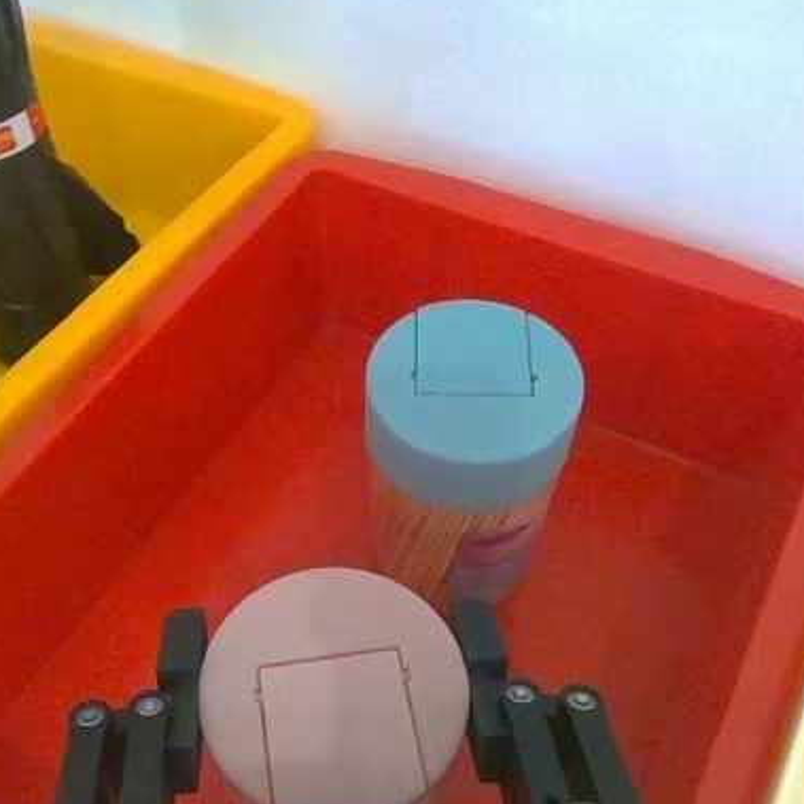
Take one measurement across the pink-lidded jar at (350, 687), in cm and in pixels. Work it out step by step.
Actual size ≈ 4.8 cm
Opposite edges: (198, 692), (465, 684)
Size in pixels = √((465 - 198)² + (692 - 684)²) = 267 px
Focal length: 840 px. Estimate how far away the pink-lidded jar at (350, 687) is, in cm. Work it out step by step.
Depth = focal length × actual size / size in pixels = 840 × 4.8 / 267 = 15.1 cm
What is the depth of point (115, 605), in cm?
25.2
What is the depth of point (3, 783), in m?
0.224
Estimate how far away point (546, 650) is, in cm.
23.4
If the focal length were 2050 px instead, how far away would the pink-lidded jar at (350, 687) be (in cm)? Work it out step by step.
Depth = focal length × actual size / size in pixels = 2050 × 4.8 / 267 = 36.9 cm
